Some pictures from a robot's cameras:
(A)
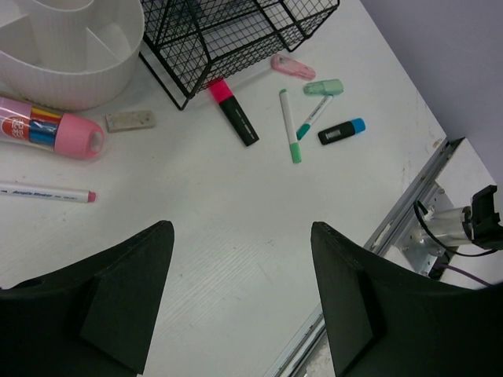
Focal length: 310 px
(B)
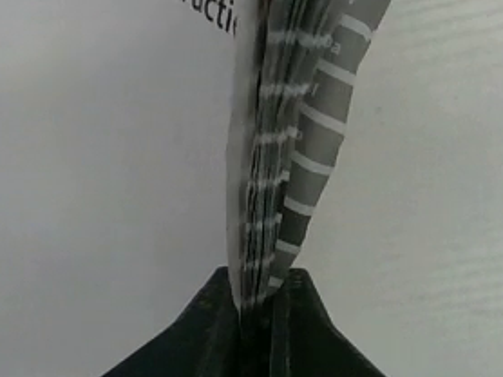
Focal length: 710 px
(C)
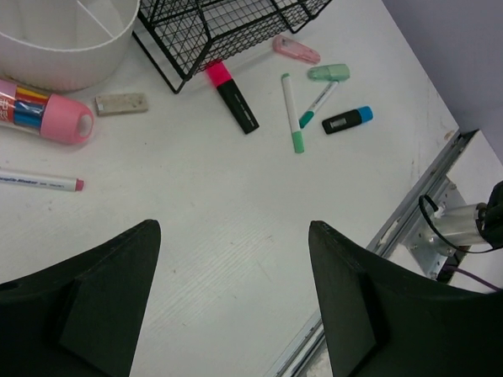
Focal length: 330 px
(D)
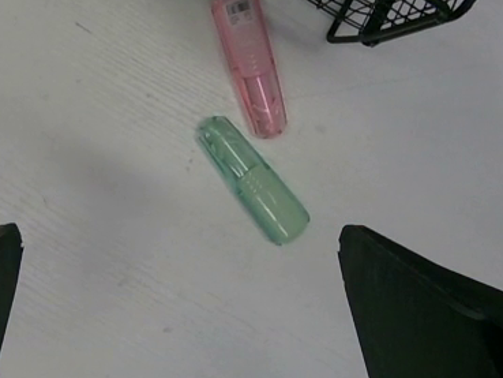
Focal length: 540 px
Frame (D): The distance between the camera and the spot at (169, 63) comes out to 30 cm.
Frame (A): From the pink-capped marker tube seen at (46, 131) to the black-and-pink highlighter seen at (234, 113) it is 23 cm.
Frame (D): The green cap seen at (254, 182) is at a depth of 31 cm.
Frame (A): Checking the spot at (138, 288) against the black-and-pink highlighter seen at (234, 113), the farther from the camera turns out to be the black-and-pink highlighter seen at (234, 113).
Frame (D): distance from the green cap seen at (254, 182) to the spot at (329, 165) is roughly 5 cm
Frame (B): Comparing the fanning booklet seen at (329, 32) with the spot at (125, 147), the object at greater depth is the spot at (125, 147).
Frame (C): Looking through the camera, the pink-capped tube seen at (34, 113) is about 29 cm away.
